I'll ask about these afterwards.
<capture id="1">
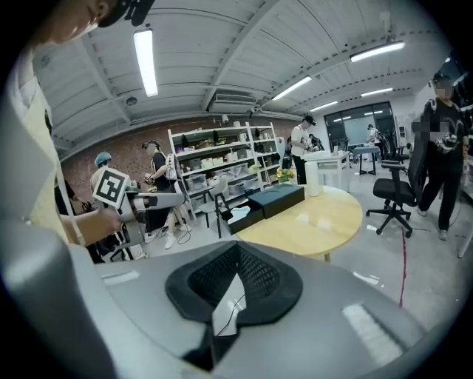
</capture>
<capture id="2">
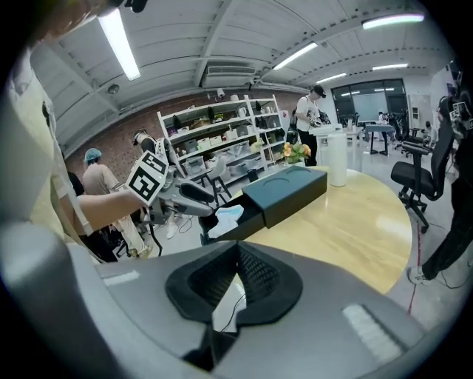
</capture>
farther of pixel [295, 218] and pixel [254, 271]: Pixel [295, 218].
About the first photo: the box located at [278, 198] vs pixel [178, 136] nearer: The box located at [278, 198].
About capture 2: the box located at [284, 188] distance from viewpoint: 0.29 meters.
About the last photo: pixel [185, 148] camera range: 2.09 meters.
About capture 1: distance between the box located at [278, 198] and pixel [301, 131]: 2.07 meters.
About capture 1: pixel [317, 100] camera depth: 3.07 meters.
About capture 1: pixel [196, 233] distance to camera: 1.79 meters.
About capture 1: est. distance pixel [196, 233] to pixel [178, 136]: 1.97 meters.
